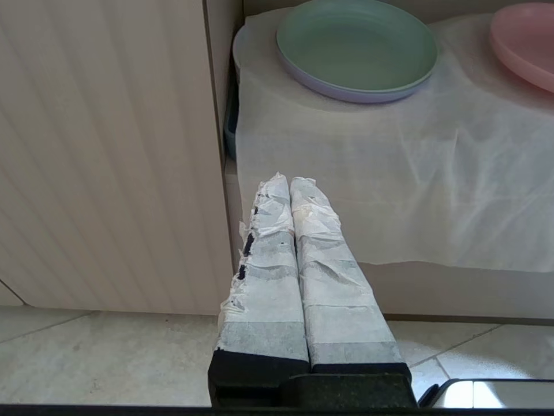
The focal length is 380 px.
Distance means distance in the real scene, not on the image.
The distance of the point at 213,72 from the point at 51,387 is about 636 mm.
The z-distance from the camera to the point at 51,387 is 627 mm.
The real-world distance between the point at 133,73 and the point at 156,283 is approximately 369 mm.
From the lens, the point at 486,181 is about 423 mm away.
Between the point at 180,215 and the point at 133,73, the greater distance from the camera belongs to the point at 180,215.
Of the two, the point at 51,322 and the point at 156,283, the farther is the point at 51,322.
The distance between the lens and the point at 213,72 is 310 mm.
